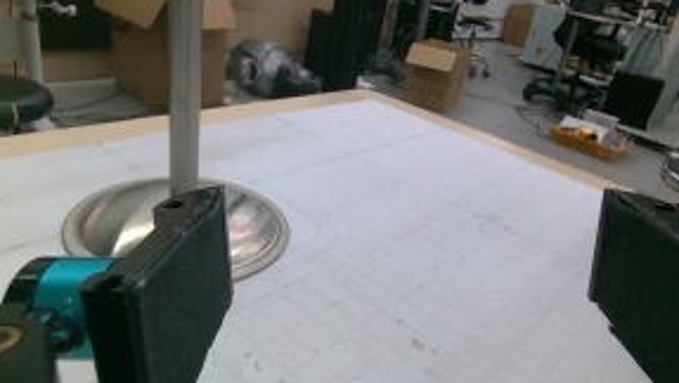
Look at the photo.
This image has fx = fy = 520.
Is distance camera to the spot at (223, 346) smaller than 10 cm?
No
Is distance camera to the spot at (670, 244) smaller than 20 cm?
Yes
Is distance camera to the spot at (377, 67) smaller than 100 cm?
No
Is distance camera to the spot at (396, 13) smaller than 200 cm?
No
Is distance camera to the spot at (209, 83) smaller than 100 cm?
No
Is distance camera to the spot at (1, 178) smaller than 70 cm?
Yes
